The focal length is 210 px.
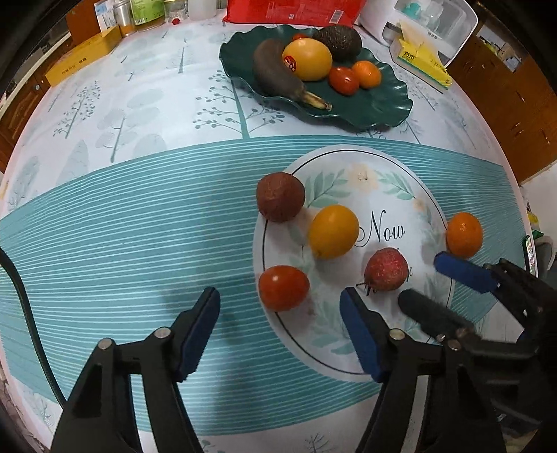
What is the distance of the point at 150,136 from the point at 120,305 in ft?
0.476

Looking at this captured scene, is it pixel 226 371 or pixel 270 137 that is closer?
pixel 226 371

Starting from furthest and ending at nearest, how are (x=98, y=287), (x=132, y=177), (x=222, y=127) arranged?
(x=222, y=127) > (x=132, y=177) > (x=98, y=287)

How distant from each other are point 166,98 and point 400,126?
27.1 cm

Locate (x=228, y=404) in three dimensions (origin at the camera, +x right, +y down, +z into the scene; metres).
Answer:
(-0.034, 0.115, 0.111)

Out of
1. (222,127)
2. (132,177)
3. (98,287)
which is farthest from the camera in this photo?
(222,127)

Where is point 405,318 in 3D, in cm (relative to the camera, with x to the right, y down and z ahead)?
(10.5, 6.7, 14.4)

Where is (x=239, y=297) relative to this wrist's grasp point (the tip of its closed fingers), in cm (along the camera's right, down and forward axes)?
(-2.4, 0.5, 0.3)

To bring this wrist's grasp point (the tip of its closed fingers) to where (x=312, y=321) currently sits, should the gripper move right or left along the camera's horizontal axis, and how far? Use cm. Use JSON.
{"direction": "right", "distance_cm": 2.4}

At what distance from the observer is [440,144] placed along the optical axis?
0.215 metres

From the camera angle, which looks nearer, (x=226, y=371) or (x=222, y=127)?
(x=226, y=371)

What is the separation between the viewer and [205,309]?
92mm

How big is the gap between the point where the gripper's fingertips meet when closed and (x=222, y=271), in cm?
3.8

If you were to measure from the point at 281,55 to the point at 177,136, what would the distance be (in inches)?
5.43

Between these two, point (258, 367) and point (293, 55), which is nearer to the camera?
point (258, 367)

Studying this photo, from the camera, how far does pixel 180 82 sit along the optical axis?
178mm

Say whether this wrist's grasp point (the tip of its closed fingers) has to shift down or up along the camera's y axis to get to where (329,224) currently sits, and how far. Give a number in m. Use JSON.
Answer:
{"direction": "up", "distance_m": 0.042}

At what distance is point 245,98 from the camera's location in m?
0.179

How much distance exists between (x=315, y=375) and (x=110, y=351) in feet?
0.416

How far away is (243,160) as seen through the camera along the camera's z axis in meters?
0.160

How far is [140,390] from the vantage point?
10.2 centimetres

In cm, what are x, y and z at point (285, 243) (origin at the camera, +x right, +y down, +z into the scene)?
(0.5, 0.5, 14.7)

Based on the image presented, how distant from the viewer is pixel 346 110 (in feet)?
0.593

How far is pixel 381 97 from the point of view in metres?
0.204

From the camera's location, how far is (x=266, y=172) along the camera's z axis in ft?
0.523

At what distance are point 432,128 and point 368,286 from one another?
0.868 feet

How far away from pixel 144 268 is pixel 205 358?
0.243ft
